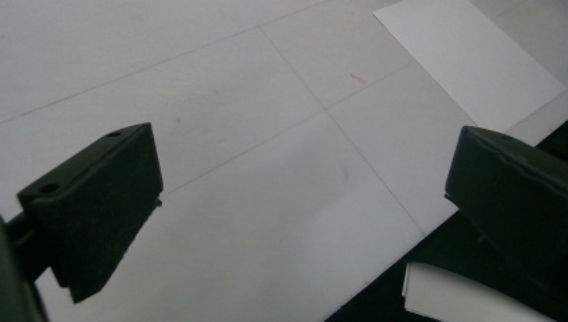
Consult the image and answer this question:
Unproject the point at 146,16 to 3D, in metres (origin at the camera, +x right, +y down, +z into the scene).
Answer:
(-0.107, -0.113, 0.226)

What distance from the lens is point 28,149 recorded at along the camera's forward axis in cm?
17.2

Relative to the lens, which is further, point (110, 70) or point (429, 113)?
point (429, 113)

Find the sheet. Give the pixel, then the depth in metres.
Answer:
(469, 66), 0.248 metres

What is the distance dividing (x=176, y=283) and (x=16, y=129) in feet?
0.45

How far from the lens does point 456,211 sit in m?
0.19

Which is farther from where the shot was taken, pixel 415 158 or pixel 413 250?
pixel 415 158

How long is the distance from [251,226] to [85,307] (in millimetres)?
91

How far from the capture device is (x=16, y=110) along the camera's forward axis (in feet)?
0.59

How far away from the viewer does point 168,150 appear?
0.601 feet

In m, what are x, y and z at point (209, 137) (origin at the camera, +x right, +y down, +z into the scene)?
(-0.049, -0.016, 0.191)

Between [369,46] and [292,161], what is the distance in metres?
0.13

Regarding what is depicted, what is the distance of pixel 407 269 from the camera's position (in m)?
0.17

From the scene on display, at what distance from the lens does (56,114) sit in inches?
7.21

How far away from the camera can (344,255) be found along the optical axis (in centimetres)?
17.1

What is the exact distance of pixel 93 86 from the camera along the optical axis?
0.20 m

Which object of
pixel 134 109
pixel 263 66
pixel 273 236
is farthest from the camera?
pixel 263 66

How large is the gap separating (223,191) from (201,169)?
0.02 meters
